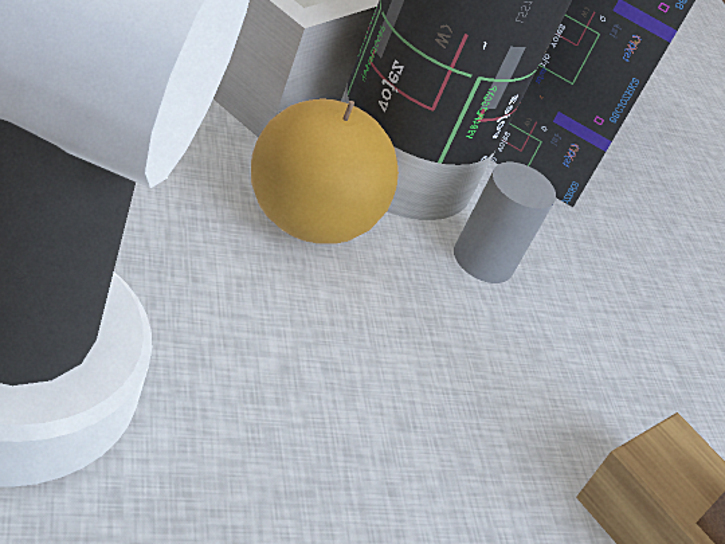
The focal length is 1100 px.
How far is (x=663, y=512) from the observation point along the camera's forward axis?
0.450 metres

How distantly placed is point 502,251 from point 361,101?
106 mm

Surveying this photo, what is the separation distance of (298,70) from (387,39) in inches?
2.17

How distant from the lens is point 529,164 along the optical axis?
645 mm

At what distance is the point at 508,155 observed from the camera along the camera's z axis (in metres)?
0.648

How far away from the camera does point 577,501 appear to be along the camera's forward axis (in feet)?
1.596

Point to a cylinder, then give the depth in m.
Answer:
(504, 222), 0.547 m

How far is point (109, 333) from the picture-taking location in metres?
0.426

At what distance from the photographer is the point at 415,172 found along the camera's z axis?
569 millimetres

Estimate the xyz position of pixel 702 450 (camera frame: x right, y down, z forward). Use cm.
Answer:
(15.0, 7.9, 48.0)

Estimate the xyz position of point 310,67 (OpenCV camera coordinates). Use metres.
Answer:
(-0.027, -0.107, 0.578)

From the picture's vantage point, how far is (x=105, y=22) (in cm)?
28.9

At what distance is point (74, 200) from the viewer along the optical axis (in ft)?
1.123
